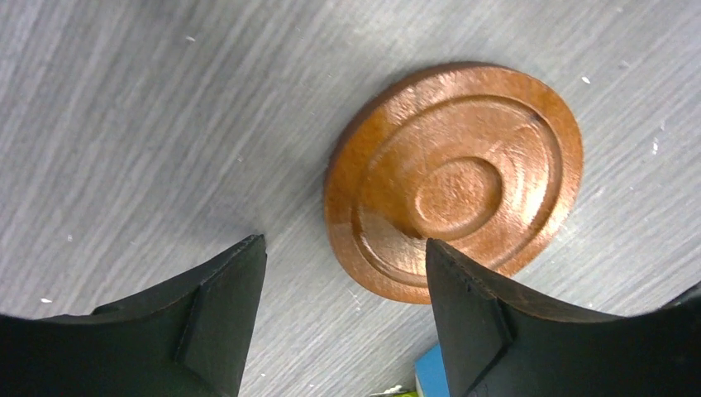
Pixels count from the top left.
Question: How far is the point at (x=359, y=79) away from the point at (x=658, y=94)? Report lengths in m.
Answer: I'd say 0.13 metres.

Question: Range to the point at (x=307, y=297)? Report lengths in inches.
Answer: That's 7 inches.

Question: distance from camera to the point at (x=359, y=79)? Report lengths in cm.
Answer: About 13 centimetres from the camera.

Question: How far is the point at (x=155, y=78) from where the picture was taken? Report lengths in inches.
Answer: Approximately 5 inches.

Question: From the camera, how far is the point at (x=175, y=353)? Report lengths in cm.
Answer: I'd estimate 7 centimetres.

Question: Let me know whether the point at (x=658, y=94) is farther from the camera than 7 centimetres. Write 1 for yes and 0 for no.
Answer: 1

